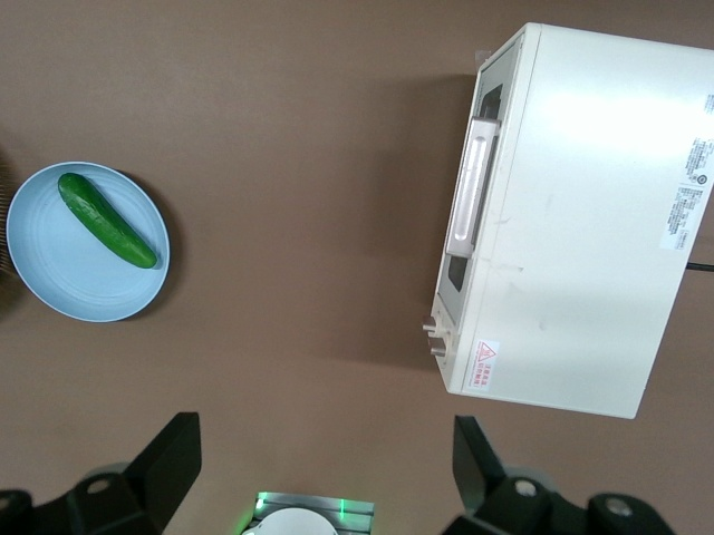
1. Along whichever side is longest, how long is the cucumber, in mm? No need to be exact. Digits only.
163
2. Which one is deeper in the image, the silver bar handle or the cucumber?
cucumber
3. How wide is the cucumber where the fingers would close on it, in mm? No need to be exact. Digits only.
42
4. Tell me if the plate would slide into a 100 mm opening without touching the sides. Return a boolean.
false
